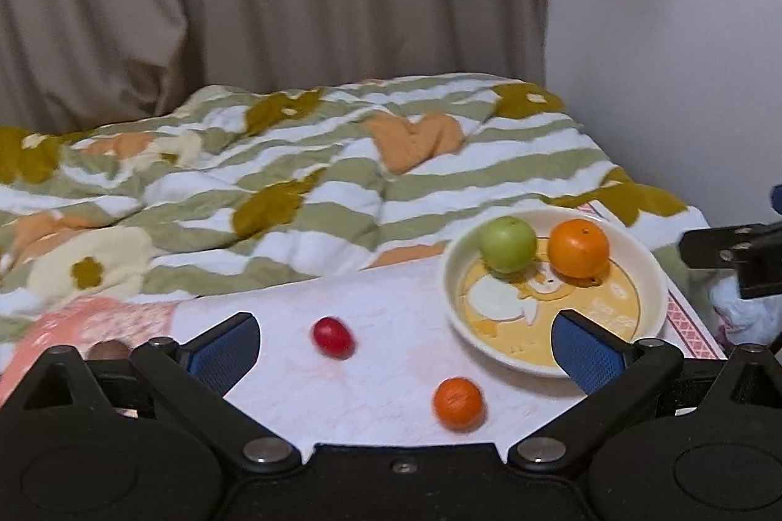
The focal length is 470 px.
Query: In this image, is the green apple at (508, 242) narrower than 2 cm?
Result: no
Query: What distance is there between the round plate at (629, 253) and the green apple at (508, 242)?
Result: 12.4 cm
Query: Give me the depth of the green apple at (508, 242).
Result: 40.0 cm
